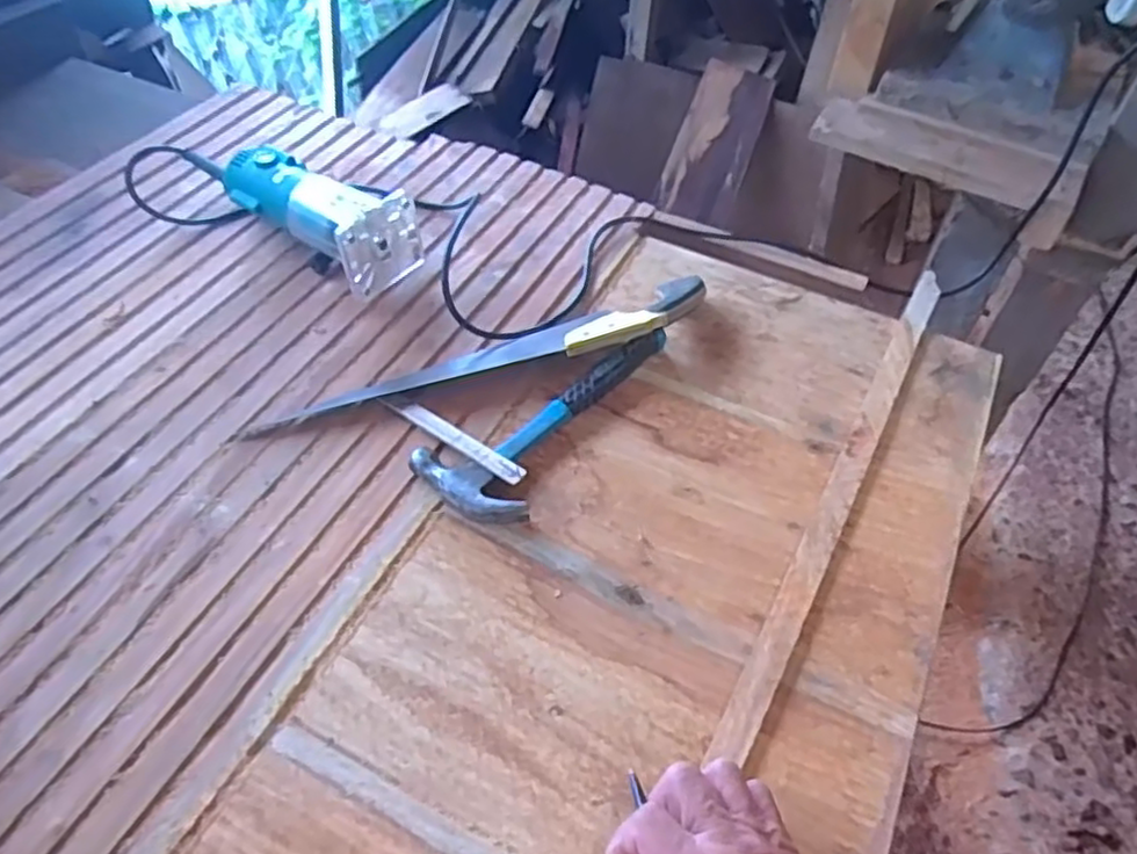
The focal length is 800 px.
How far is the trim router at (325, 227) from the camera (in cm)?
81.7
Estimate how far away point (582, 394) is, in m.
0.688
